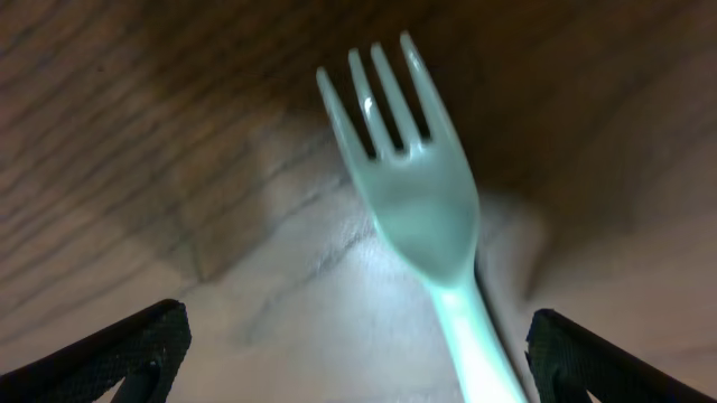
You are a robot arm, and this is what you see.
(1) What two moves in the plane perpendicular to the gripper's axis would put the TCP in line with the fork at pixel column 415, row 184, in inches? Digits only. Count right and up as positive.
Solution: [+0.5, +1.6]
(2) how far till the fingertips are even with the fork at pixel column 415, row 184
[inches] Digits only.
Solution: 0.2
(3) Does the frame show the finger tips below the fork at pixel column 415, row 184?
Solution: yes
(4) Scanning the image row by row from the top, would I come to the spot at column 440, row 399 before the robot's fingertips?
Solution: no
